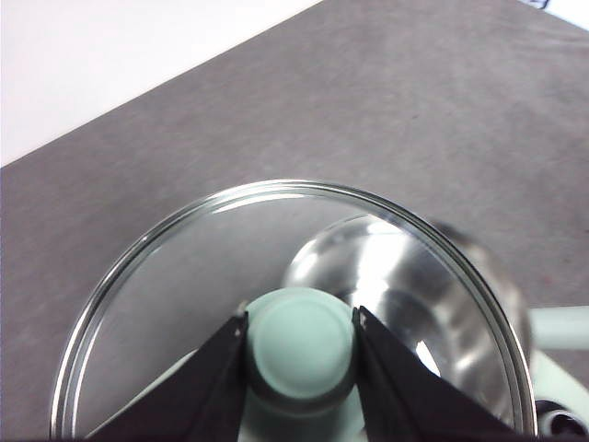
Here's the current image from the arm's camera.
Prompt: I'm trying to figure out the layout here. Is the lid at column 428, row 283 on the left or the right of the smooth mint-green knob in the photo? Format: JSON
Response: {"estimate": "right"}

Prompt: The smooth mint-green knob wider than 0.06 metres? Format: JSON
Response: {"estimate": false}

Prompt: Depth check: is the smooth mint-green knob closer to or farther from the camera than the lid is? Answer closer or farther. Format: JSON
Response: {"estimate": "closer"}

